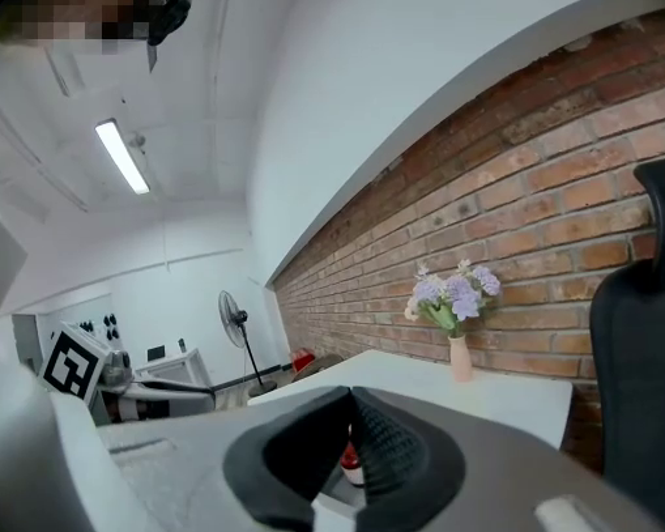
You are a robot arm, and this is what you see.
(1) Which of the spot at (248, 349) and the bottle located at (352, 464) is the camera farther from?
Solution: The spot at (248, 349)
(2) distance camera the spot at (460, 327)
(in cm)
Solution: 42.3 cm
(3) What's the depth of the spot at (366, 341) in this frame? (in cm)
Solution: 95.7 cm
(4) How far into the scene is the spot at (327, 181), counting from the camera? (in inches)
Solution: 30.7 in
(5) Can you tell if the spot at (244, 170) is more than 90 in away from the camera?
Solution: Yes
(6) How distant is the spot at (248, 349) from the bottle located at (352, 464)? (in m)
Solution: 2.632 m
